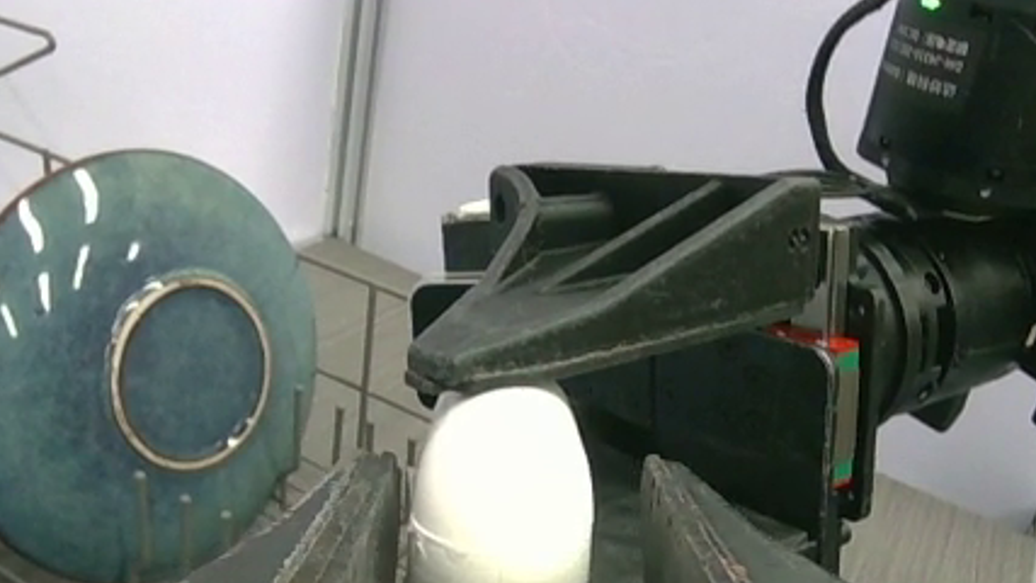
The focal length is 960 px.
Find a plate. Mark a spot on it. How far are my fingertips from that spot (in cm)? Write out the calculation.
Where the fingertips would meet: pixel (519, 479), depth ≈ 14.9 cm
Plate: pixel (132, 331), depth ≈ 42.2 cm
Ahead = object depth - fingertip depth = 42.2 - 14.9 = 27.3 cm
Right of the fingertips ≈ -17.9 cm
Down from the fingertips ≈ -3.2 cm
Total distance = √(ahead² + right² + down²) = √(27.3² + (-17.9)² + (-3.2)²) = 32.8 cm
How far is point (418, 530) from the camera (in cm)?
12.3
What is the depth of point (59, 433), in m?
0.402
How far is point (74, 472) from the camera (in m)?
0.410
